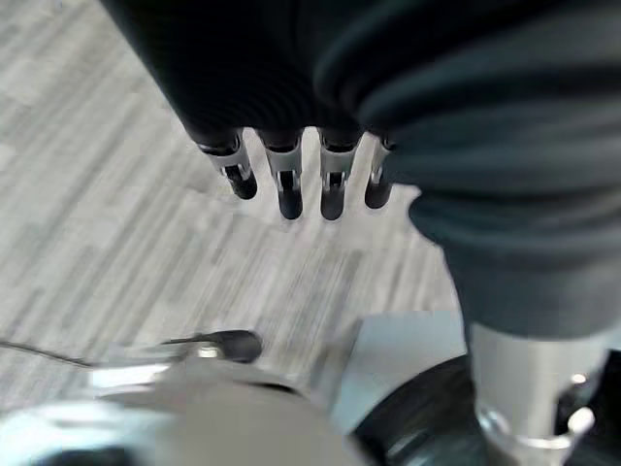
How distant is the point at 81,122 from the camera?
530mm

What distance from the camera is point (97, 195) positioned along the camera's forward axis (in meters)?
0.521

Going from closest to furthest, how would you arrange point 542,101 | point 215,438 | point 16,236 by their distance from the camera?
1. point 542,101
2. point 215,438
3. point 16,236

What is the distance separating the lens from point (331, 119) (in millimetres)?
83

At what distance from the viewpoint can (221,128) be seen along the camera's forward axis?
0.091 metres

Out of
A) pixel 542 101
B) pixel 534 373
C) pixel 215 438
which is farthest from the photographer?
pixel 215 438

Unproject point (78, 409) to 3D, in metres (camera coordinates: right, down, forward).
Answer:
(-0.115, 0.076, 0.144)

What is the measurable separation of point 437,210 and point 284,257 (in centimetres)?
56.4

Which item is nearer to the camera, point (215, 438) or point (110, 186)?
point (215, 438)

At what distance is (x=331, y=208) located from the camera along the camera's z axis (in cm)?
17.5

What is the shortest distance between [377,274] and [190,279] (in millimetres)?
402

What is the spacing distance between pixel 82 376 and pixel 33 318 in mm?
117

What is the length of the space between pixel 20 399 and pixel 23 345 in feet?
0.262

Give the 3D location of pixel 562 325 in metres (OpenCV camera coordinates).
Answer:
(0.055, 0.017, 0.069)

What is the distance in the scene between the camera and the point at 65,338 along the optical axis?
0.476m

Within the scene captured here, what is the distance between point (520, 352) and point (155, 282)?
0.565 metres

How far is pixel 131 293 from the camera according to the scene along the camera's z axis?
0.515 meters

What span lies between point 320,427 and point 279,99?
0.157 m

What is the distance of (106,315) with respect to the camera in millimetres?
499

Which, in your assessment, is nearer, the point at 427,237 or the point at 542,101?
the point at 542,101

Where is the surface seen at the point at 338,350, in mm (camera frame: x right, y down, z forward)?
(42, 212, 635)

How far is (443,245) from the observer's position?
75mm

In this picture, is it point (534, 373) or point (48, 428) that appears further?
point (48, 428)
